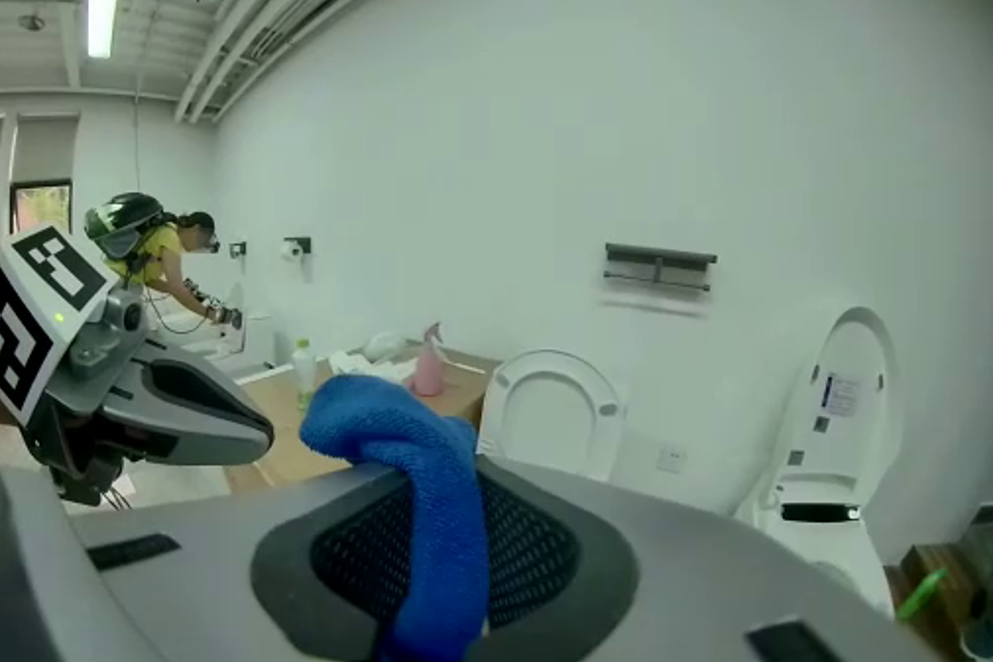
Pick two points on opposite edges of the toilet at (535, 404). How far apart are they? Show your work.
True span ≈ 35.6 cm
Edge pixels: (486, 393), (622, 425)
Span in pixels = √((622 − 486)² + (425 − 393)²) = 140 px
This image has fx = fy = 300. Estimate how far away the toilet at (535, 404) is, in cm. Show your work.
Depth = focal length × true span ÷ span in pixels = 300 × 35.6 ÷ 140 = 76.3 cm
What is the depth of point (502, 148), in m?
0.957
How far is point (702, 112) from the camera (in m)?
0.606
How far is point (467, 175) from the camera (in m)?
1.051
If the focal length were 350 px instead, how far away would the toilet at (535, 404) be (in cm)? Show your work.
Depth = focal length × true span ÷ span in pixels = 350 × 35.6 ÷ 140 = 89.0 cm
